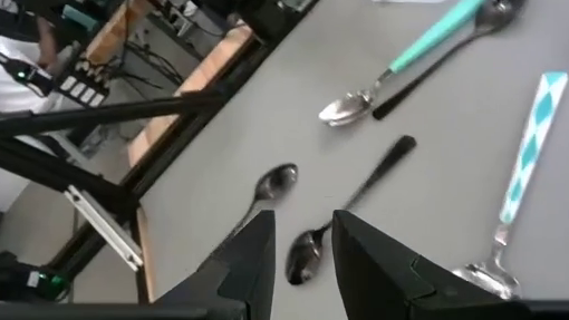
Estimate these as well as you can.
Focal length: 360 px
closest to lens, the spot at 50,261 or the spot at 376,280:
the spot at 376,280
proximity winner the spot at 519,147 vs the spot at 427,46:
the spot at 519,147
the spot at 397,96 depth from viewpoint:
353 mm
